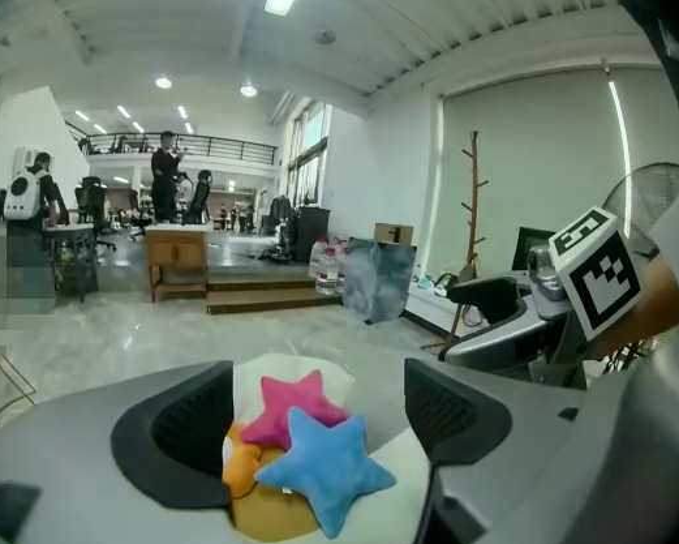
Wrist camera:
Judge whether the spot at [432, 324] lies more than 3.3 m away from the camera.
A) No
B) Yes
A
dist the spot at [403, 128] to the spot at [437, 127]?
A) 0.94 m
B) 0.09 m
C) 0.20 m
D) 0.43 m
D
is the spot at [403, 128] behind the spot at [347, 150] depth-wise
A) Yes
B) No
B
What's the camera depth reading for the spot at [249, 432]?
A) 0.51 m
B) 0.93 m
A
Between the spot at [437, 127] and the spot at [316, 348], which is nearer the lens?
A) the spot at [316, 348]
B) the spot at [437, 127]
A
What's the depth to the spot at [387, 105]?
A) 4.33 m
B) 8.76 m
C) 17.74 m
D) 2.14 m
D
